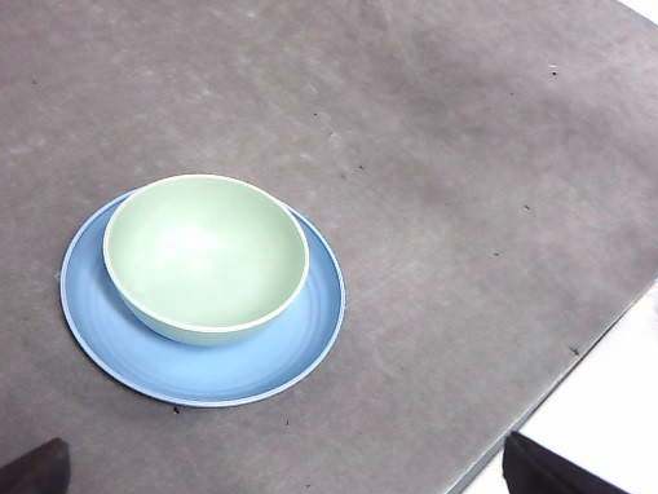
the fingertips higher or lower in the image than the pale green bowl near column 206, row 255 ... lower
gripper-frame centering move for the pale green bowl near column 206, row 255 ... 6.6 cm left and 5.0 cm down
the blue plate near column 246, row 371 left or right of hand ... left
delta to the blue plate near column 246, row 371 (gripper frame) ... 3.1 cm left, 11.0 cm down and 25.9 cm forward
